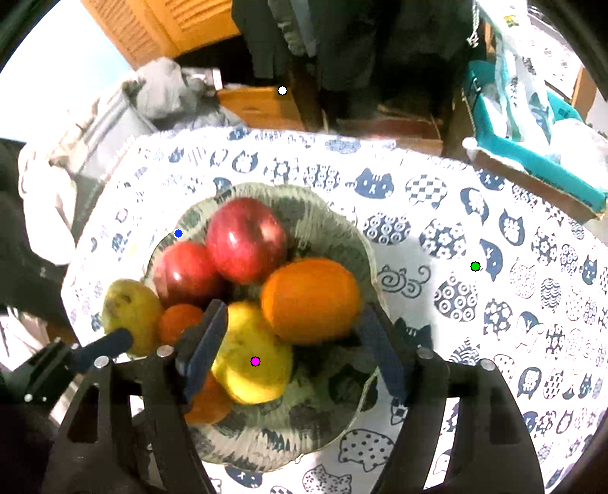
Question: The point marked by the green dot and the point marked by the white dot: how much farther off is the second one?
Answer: 0.432 m.

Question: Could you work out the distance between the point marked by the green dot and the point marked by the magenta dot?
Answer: 0.175 m.

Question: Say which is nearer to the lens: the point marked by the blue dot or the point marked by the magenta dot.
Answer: The point marked by the magenta dot.

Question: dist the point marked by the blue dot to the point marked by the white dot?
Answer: 0.557 m.

